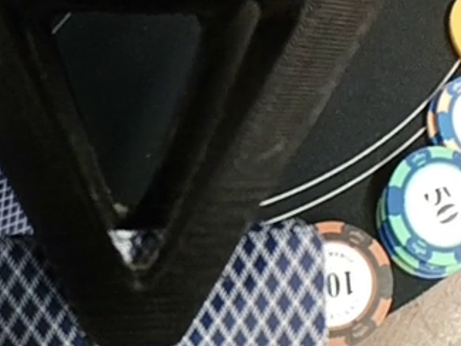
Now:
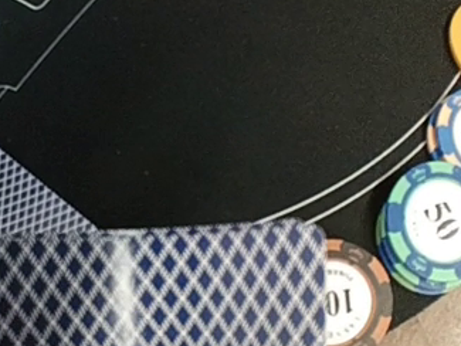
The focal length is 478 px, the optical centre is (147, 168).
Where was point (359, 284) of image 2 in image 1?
[360, 266]
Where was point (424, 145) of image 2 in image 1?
[424, 130]
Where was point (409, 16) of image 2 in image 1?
[410, 4]
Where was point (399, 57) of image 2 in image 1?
[399, 44]
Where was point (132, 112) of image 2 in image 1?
[135, 95]
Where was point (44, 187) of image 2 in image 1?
hidden
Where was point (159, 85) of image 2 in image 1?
[162, 69]
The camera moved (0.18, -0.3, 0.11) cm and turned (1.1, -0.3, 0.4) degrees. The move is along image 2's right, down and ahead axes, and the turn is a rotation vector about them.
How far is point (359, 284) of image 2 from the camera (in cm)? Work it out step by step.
Match in image 1: (360, 266)
Lens distortion: too large to triangulate
Depth ≈ 13.3 cm
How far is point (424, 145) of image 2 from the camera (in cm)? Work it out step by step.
Match in image 1: (424, 130)
Lens distortion: too large to triangulate
Depth ≈ 15.0 cm
